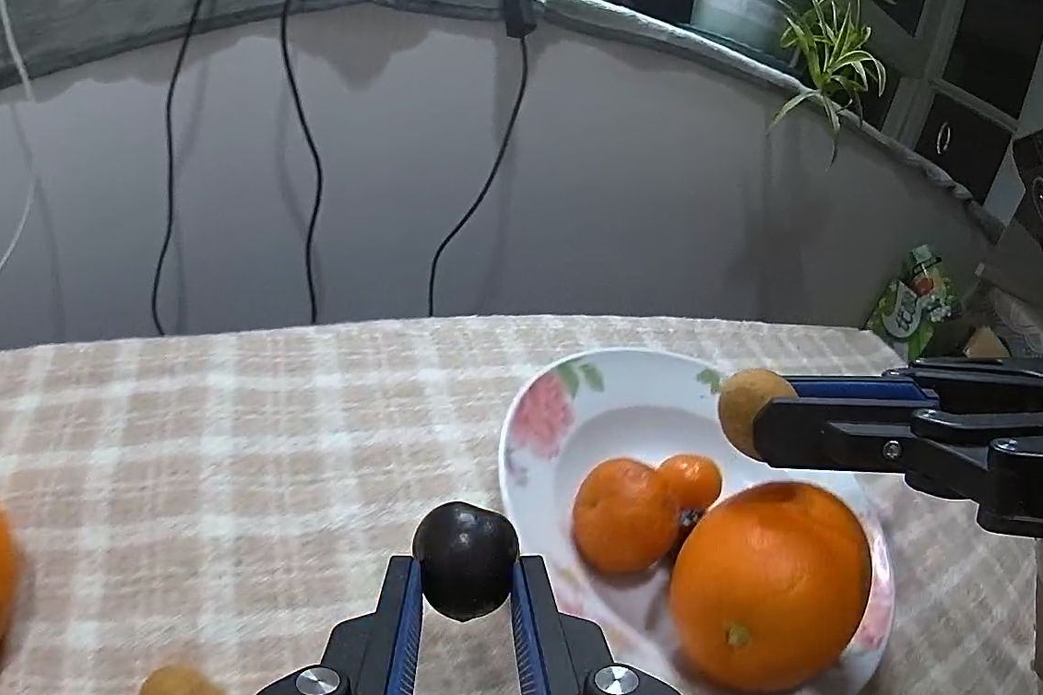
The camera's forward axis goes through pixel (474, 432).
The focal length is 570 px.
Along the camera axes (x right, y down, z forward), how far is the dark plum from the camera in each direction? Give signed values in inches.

(0.0, 1.1, 4.6)

